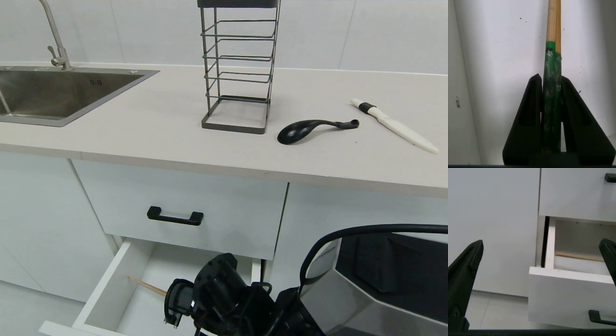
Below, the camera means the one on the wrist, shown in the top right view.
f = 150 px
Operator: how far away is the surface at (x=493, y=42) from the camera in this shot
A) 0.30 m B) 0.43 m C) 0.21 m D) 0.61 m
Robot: C)
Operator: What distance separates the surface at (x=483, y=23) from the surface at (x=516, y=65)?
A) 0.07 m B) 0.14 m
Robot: A)
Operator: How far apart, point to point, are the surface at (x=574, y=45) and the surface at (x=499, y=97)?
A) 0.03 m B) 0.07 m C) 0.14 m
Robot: C)
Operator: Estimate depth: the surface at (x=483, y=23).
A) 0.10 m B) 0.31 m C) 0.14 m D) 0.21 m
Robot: D)
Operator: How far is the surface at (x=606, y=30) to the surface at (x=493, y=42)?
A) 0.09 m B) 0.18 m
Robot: B)
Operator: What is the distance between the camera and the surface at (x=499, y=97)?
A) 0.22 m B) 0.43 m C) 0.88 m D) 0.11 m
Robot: A)
